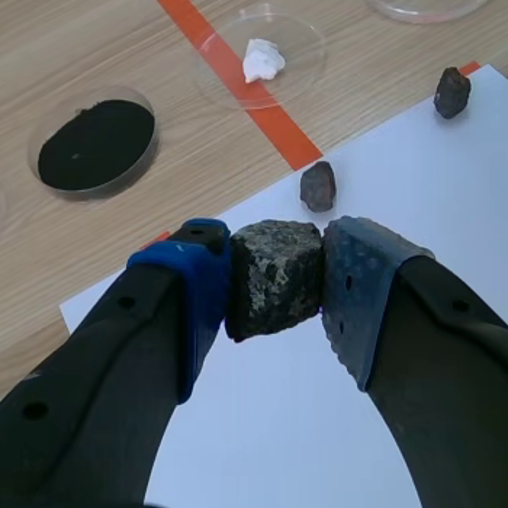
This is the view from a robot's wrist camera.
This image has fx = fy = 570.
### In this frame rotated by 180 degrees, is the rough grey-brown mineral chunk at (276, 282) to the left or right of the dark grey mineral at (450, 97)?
right

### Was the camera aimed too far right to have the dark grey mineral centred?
no

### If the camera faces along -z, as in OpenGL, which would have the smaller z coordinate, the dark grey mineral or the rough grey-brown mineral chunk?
the dark grey mineral

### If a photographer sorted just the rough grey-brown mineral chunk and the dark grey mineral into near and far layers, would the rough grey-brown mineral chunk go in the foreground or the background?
the foreground

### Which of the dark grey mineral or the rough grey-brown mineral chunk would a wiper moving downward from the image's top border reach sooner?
the dark grey mineral

